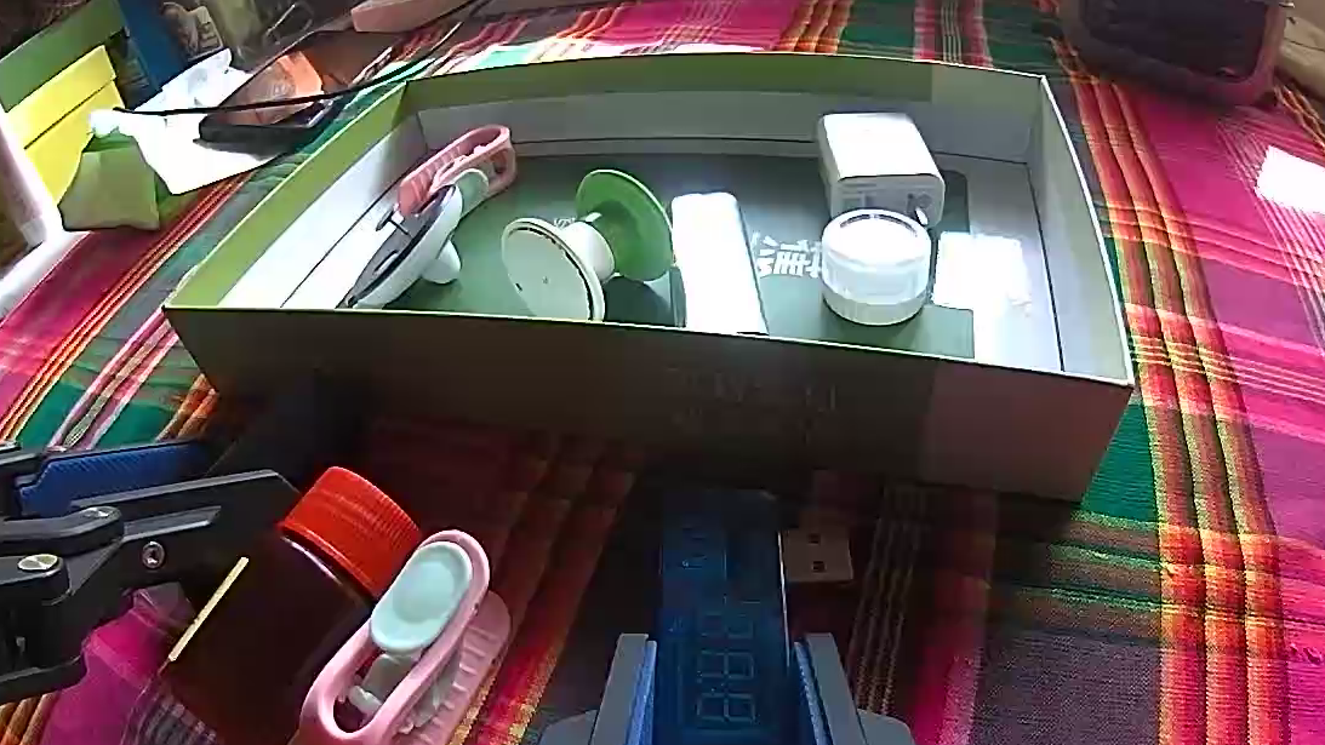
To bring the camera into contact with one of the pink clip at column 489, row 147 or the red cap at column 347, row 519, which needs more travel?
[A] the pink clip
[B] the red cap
[A] the pink clip
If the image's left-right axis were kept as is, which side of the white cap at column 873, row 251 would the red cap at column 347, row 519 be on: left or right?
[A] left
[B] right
[A] left
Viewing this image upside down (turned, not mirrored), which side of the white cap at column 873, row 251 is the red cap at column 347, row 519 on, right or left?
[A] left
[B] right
[B] right
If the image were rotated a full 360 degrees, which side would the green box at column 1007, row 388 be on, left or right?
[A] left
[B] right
[B] right
